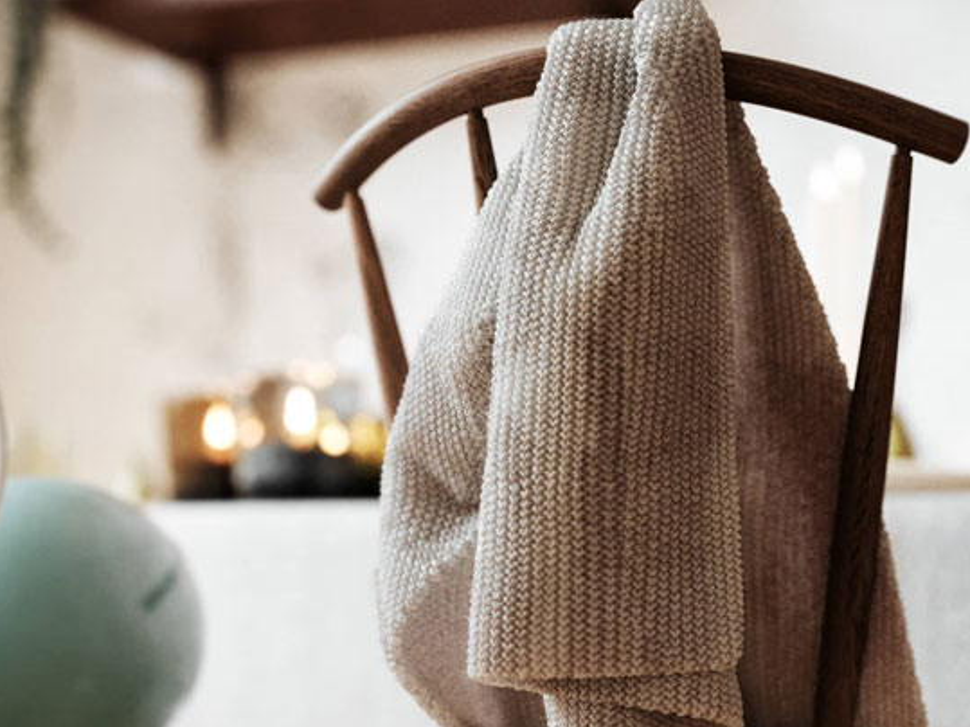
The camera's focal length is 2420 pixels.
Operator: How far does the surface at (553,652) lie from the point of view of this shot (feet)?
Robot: 5.3ft
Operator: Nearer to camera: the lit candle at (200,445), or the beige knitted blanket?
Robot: the beige knitted blanket
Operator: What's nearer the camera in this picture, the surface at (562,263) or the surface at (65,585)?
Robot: the surface at (562,263)
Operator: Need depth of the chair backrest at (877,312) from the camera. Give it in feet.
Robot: 5.6ft
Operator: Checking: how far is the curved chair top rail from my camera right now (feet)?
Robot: 5.6ft
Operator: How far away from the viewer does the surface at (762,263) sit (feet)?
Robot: 5.7ft
